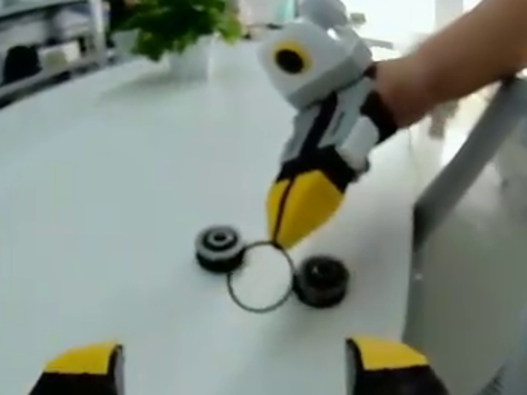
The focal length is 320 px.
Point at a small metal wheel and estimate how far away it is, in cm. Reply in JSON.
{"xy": [220, 248], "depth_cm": 25.9}
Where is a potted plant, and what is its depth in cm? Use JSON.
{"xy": [176, 24], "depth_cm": 75.3}
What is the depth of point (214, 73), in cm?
93.2
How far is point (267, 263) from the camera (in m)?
0.268
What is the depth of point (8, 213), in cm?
34.8
